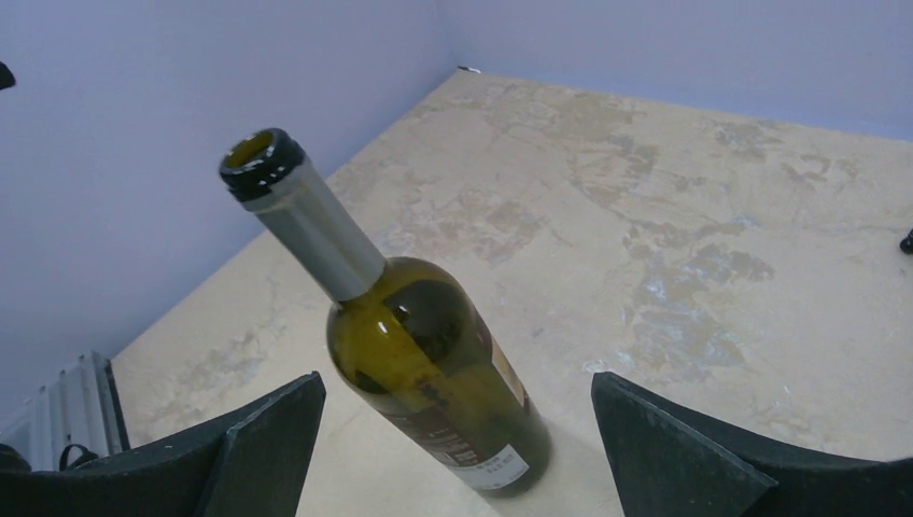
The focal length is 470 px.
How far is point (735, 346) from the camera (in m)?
0.346
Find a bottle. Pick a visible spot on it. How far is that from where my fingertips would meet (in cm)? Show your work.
Where the fingertips would meet: pixel (457, 379), depth ~ 14.6 cm
Bottle: pixel (417, 355), depth ~ 20.8 cm
Ahead = object depth - fingertip depth = 20.8 - 14.6 = 6.2 cm
Right of the fingertips ~ -1.9 cm
Down from the fingertips ~ 0.5 cm
Total distance = sqrt(ahead**2 + right**2 + down**2) = sqrt(6.2**2 + (-1.9)**2 + 0.5**2) = 6.5 cm
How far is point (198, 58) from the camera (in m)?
0.603
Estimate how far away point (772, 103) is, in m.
0.476
